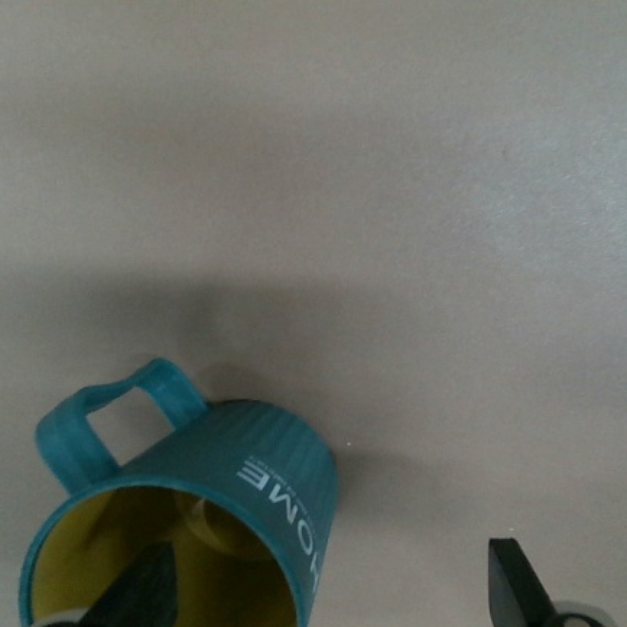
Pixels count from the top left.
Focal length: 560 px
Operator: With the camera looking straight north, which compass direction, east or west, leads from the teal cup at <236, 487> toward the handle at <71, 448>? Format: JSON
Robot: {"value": "west"}
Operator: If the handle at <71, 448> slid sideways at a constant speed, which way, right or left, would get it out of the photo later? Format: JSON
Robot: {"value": "right"}
